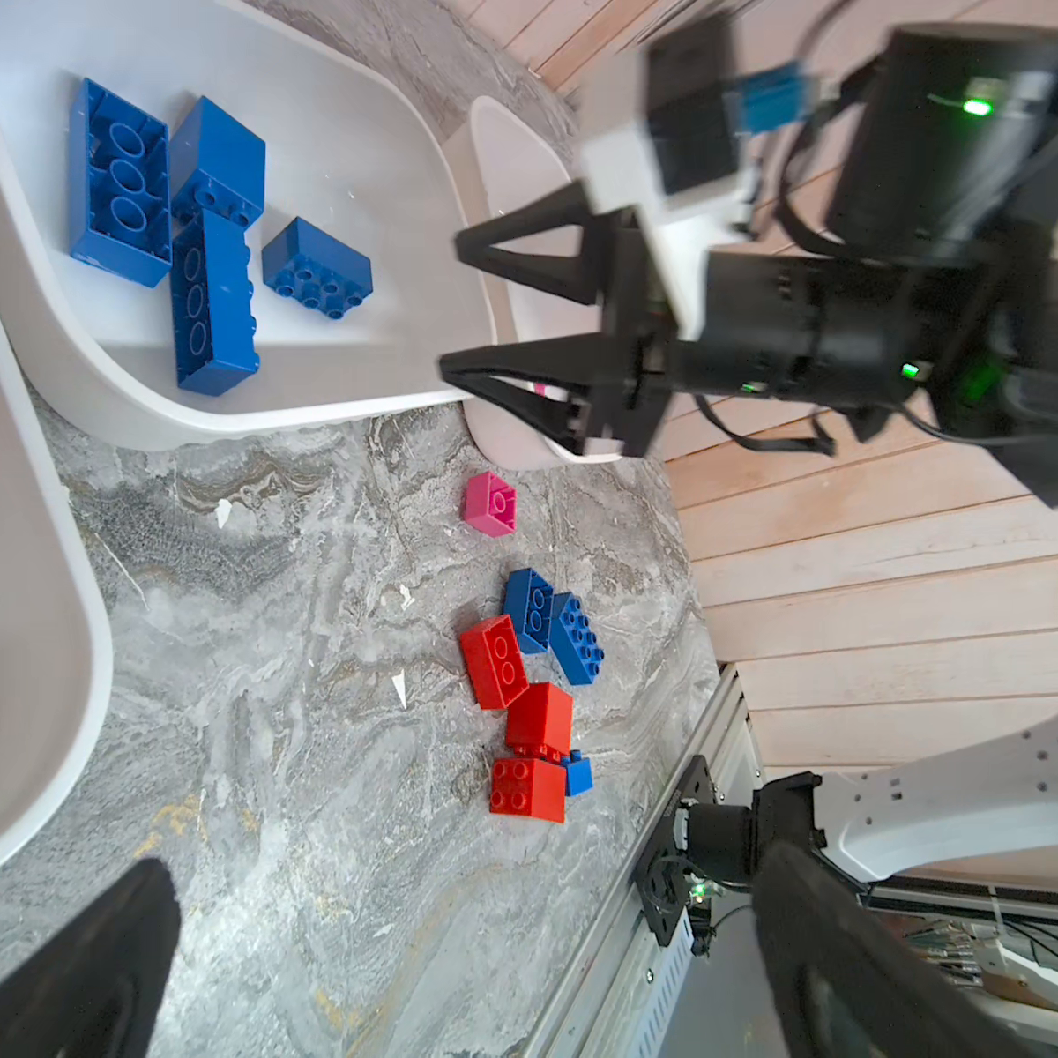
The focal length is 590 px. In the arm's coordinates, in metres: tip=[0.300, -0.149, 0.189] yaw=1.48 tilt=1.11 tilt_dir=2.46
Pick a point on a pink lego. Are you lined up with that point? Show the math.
Pink lego: at (490, 497)
Where the gripper would land, going straight down: (69, 839)
Gap right in the image ≈ 0.211 m
Gap up in the image ≈ 0.189 m
Image right, in the arm's axes = (cos(yaw), sin(yaw)) = (cos(1.48), sin(1.48)) = (0.091, 0.996)
Image up, in the arm's axes = (-sin(yaw), cos(yaw)) = (-0.996, 0.091)
Move = gap right * image right + gap up * image up = 0.211 * (0.091, 0.996) + 0.189 * (-0.996, 0.091) = (-0.169, 0.227) m
New position = tip + move = (0.300, -0.149) + (-0.169, 0.227) = (0.131, 0.078) m
Length of the move = sqrt((-0.169)^2 + 0.227^2) = 0.283 m
Lined up (within 0.02 m)? 0.283 >= 0.02, so no
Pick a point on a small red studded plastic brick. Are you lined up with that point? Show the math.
Small red studded plastic brick: at (525, 780)
Where the gripper would land, going straight down: (69, 839)
Gap right in the image ≈ 0.240 m
Gap up in the image ≈ 0.019 m
Image right, in the arm's axes = (cos(yaw), sin(yaw)) = (cos(1.48), sin(1.48)) = (0.091, 0.996)
Image up, in the arm's axes = (-sin(yaw), cos(yaw)) = (-0.996, 0.091)
Move = gap right * image right + gap up * image up = 0.240 * (0.091, 0.996) + 0.019 * (-0.996, 0.091) = (0.003, 0.241) m
New position = tip + move = (0.300, -0.149) + (0.003, 0.241) = (0.303, 0.092) m
Length of the move = sqrt(0.003^2 + 0.241^2) = 0.241 m
Lined up (within 0.02 m)? 0.241 >= 0.02, so no
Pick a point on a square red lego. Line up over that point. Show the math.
Square red lego: at (543, 714)
Where the gripper would land, going straight down: (69, 839)
Gap right in the image ≈ 0.259 m
Gap up in the image ≈ 0.058 m
Image right, in the arm's axes = (cos(yaw), sin(yaw)) = (cos(1.48), sin(1.48)) = (0.091, 0.996)
Image up, in the arm's axes = (-sin(yaw), cos(yaw)) = (-0.996, 0.091)
Move = gap right * image right + gap up * image up = 0.259 * (0.091, 0.996) + 0.058 * (-0.996, 0.091) = (-0.034, 0.263) m
New position = tip + move = (0.300, -0.149) + (-0.034, 0.263) = (0.266, 0.114) m
Length of the move = sqrt((-0.034)^2 + 0.263^2) = 0.265 m
Already lined up (within 0.02 m)? 0.265 >= 0.02, so no
